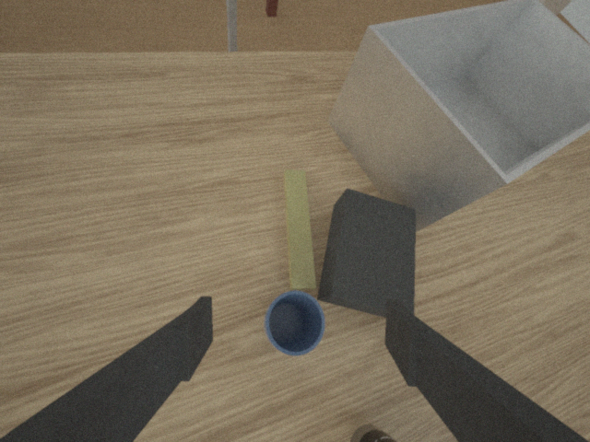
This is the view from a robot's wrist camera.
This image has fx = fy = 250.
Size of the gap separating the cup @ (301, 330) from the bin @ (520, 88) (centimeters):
18
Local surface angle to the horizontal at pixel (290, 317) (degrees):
0
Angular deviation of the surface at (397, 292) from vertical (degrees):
90
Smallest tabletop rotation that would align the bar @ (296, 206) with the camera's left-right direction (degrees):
86
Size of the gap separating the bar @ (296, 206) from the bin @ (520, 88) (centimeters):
9
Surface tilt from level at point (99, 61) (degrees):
0
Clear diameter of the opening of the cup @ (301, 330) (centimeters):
5
